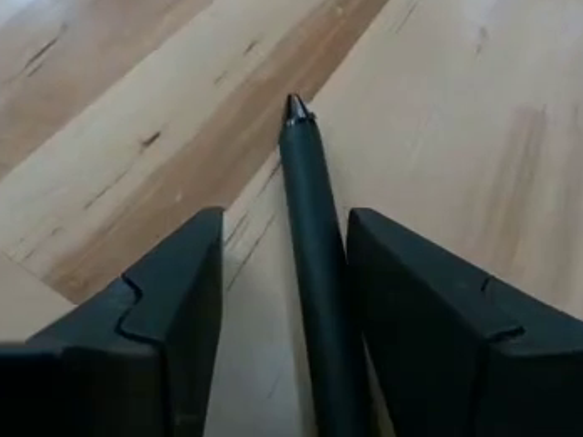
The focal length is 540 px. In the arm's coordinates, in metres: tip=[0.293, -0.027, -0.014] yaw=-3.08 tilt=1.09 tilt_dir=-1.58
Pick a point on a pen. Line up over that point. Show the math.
Pen: at (310, 238)
Spot straight below the gripper: (292, 237)
Gap right in the image ≈ 0.004 m
Gap up in the image ≈ 0.000 m
Image right, in the arm's axes = (cos(yaw), sin(yaw)) = (cos(-3.08), sin(-3.08)) = (-0.998, -0.062)
Image up, in the arm's axes = (-sin(yaw), cos(yaw)) = (0.062, -0.998)
Move = gap right · image right + gap up · image up = 0.004 · (-0.998, -0.062) + 0.000 · (0.062, -0.998) = (-0.004, 0.000) m
New position = tip + move = (0.293, -0.027) + (-0.004, 0.000) = (0.289, -0.027) m
Length of the move = √((-0.004)² + 0.000²) = 0.004 m
Already lined up (within 0.02 m)? 0.004 < 0.02, so yes
